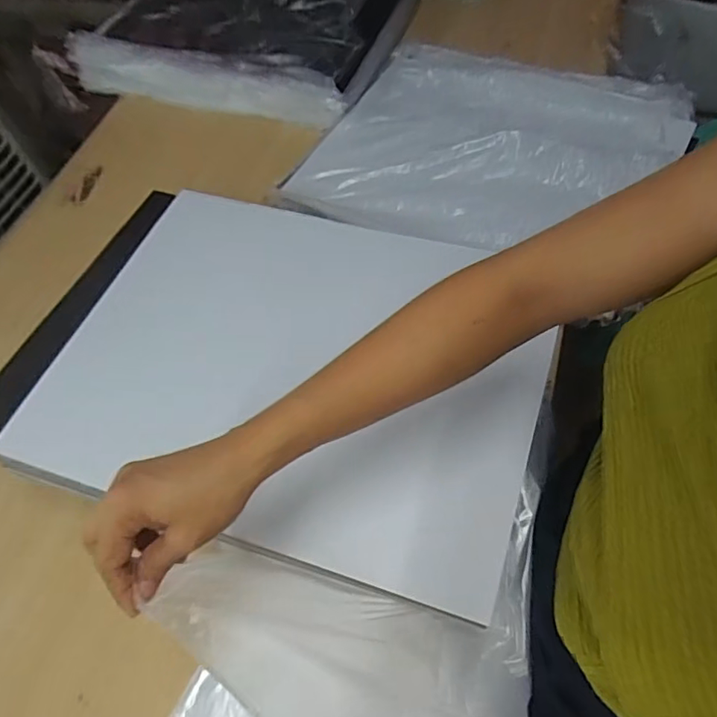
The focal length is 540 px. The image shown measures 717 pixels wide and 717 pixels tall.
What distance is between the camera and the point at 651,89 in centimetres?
86.7

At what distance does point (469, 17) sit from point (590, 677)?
4.223 ft

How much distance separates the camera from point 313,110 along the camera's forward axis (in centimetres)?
94.7

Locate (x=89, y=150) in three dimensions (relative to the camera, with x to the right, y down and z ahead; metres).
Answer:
(-0.446, -0.349, 0.964)

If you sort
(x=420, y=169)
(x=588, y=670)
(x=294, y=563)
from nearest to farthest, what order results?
(x=588, y=670) → (x=294, y=563) → (x=420, y=169)

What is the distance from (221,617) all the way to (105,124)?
906mm

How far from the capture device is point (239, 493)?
0.348 metres

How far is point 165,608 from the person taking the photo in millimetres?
364

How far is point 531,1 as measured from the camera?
1.191 metres

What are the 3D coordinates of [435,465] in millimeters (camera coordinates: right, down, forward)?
(76, 103, 514)

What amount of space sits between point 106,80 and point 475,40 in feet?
2.536

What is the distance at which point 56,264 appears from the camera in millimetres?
877

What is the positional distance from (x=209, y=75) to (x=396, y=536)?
0.885 metres

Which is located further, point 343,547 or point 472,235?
point 472,235

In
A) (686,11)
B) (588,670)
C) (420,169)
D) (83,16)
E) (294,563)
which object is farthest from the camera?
(83,16)

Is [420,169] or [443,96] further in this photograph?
[443,96]

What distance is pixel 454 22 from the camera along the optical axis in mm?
1190

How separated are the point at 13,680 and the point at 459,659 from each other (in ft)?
1.492

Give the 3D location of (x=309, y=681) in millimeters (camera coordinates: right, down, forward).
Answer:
(-33, 229, 386)

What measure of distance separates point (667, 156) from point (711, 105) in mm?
813

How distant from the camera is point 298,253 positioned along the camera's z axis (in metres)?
0.688

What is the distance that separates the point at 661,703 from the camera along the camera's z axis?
0.201 meters
